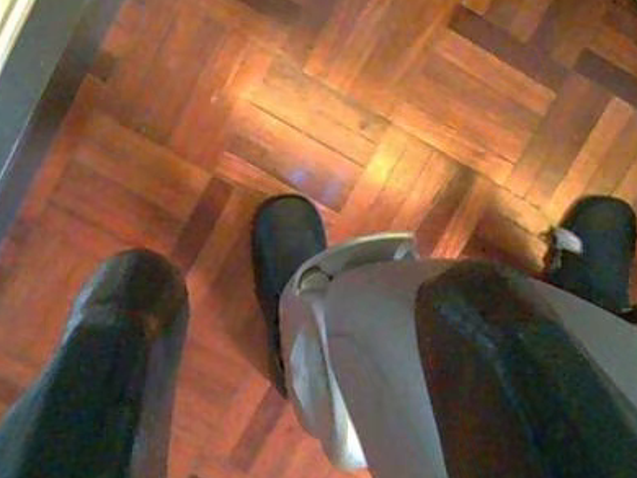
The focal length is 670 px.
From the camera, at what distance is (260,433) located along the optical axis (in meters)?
0.67

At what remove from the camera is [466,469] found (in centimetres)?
8.8

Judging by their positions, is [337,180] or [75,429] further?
[337,180]

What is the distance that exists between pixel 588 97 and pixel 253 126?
12.58 inches

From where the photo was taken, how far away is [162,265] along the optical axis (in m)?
0.10

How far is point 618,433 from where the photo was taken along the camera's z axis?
0.218 ft

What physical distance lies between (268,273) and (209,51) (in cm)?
21.2

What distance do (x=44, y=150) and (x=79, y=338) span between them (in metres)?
0.56

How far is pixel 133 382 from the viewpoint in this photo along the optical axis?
67 millimetres

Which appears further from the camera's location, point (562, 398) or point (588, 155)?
point (588, 155)

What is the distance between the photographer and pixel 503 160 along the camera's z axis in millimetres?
662

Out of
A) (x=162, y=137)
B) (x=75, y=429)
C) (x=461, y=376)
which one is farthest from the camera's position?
(x=162, y=137)

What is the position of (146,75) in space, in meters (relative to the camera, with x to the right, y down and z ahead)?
(-0.159, -0.151, 0.606)

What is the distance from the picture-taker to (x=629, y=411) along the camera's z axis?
0.07 meters

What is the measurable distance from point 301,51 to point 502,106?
0.20 metres

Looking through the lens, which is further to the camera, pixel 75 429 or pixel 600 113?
pixel 600 113

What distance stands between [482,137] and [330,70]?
0.16 m

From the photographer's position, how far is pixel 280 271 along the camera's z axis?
1.997 feet

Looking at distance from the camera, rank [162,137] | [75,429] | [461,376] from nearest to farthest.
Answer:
[75,429] < [461,376] < [162,137]

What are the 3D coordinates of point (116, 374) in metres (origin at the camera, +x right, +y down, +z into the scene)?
(-0.021, 0.014, 0.066)

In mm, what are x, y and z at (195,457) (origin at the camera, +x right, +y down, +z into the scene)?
(-125, 222, 661)

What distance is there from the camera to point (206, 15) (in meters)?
0.61

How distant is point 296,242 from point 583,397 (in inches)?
21.47
